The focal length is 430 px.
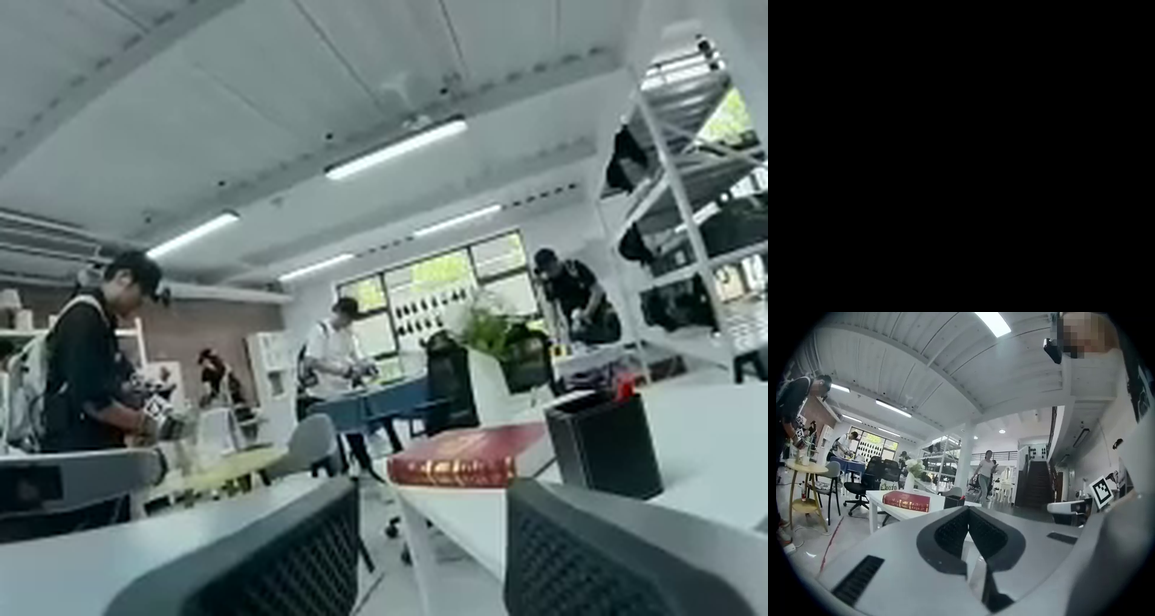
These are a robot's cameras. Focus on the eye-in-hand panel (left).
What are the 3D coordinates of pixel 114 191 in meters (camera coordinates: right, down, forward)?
(-2.397, -0.972, 3.496)

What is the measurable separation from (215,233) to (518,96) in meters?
3.27

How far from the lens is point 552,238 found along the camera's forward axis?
4232 millimetres

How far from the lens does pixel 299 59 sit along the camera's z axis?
2494 mm

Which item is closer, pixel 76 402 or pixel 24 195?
pixel 76 402

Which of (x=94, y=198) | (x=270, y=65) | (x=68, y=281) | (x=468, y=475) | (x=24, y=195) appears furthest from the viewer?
(x=68, y=281)

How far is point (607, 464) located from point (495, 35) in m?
3.01

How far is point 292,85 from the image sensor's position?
2.74m

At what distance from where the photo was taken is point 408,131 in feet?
11.16

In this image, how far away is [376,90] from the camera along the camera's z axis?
3.00m

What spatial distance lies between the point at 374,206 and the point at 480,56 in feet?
6.67

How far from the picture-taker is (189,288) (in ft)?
15.06

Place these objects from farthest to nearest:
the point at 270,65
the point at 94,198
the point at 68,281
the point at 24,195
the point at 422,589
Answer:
the point at 68,281 > the point at 94,198 > the point at 24,195 > the point at 270,65 > the point at 422,589

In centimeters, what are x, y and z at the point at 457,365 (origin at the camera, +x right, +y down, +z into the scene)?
(38.1, 30.6, 225.8)

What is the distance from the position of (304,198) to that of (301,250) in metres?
0.58

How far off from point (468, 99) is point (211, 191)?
8.269 feet

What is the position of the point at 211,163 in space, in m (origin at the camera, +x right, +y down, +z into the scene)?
(-1.473, -1.198, 3.490)

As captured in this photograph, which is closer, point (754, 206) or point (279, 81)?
point (754, 206)

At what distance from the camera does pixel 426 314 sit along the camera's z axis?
175.60 inches

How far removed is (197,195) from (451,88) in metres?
2.54

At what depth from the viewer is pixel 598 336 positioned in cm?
306.2

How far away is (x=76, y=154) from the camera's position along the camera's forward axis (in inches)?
110.26
